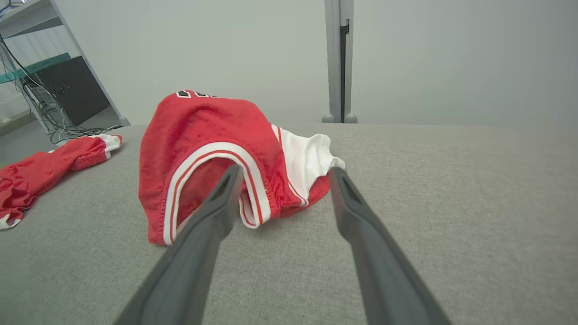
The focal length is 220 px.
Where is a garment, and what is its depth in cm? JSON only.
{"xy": [211, 132], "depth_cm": 20.6}
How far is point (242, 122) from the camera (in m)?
0.227
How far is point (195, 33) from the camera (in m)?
0.689
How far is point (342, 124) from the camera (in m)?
0.423
